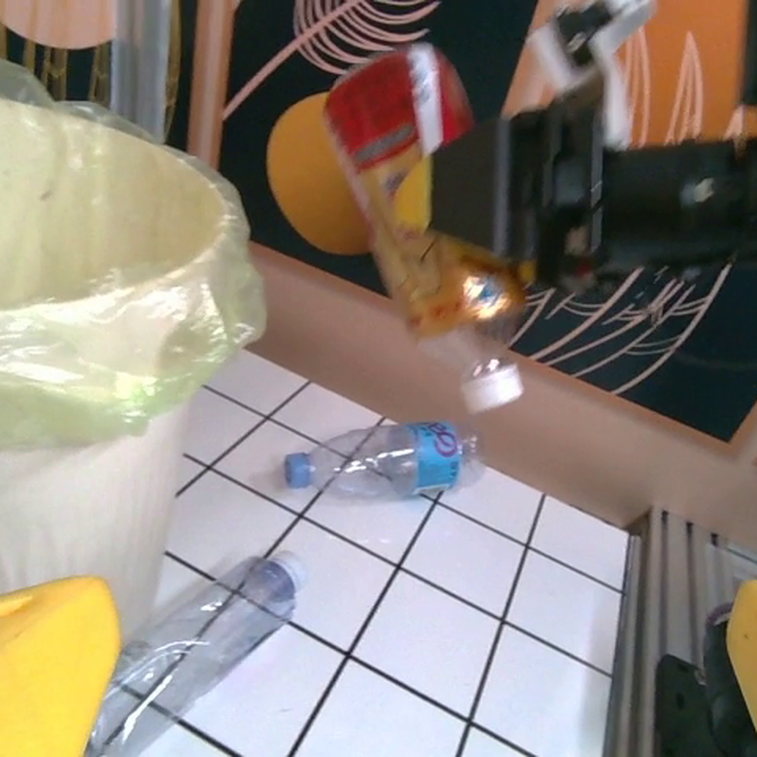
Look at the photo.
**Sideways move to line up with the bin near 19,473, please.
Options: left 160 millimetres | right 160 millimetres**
left 160 millimetres

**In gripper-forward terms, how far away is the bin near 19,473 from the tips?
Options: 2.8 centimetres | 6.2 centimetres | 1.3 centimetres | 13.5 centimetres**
13.5 centimetres

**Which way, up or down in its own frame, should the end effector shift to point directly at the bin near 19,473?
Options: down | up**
down

